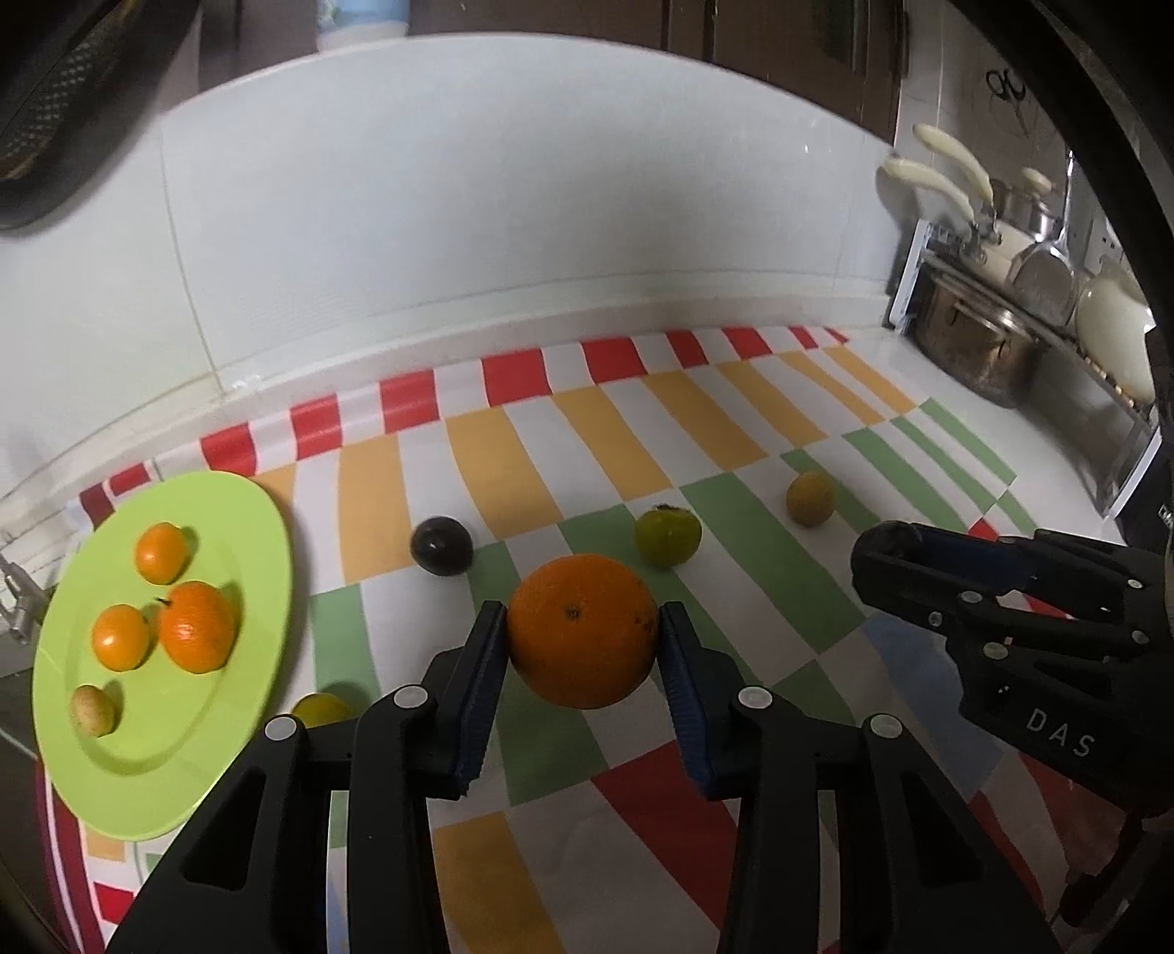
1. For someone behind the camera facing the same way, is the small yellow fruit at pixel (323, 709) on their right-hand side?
no
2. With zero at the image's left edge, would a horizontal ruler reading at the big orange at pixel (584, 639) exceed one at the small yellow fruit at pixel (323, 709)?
yes
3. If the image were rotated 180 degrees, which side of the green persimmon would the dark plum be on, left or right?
right
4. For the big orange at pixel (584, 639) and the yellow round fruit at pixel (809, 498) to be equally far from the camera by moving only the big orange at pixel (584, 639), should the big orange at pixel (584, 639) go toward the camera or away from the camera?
away from the camera
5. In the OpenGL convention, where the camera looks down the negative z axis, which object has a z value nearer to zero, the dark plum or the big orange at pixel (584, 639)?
the big orange
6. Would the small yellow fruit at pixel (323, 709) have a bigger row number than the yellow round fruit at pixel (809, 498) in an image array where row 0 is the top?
yes
